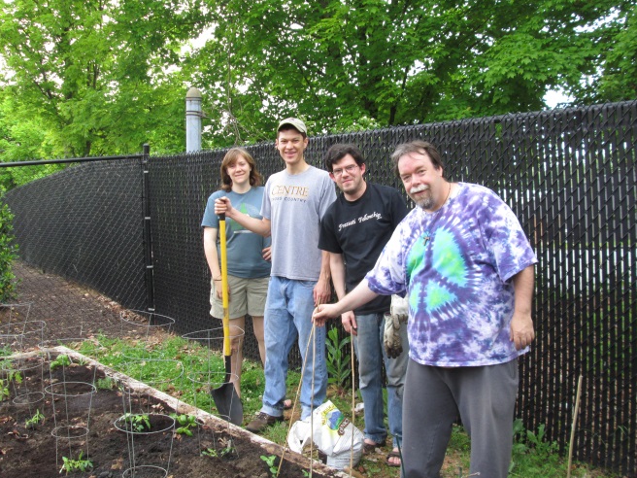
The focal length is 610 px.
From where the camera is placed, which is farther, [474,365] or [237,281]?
[237,281]

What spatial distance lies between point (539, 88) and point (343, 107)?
3.18m

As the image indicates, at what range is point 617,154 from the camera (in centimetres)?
342

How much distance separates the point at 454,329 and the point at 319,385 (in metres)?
1.58

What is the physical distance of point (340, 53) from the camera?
1088 cm

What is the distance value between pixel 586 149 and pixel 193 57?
36.7 feet

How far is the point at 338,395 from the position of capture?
4898 mm

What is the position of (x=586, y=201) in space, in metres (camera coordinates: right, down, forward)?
(1.54, -0.21, 3.55)

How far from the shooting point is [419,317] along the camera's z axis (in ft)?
9.11

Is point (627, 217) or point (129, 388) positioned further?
point (129, 388)

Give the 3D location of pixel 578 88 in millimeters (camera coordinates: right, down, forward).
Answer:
(3998, -2307, 9530)

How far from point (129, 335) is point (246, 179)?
3464mm

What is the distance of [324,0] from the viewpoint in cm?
1121

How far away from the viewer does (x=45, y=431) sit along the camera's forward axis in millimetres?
3846

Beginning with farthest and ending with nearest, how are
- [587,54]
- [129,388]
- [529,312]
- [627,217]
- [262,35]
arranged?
[262,35]
[587,54]
[129,388]
[627,217]
[529,312]

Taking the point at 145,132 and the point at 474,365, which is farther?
the point at 145,132

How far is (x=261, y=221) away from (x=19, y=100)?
15.9 metres

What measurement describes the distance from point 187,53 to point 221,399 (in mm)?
12164

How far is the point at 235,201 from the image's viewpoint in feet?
14.8

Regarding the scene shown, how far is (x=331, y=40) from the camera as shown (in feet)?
33.3

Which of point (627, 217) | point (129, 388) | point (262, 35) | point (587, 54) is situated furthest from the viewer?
point (262, 35)

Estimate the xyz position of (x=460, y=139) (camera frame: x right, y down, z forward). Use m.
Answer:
(0.95, -0.66, 4.10)

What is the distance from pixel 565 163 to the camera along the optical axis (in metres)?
3.63
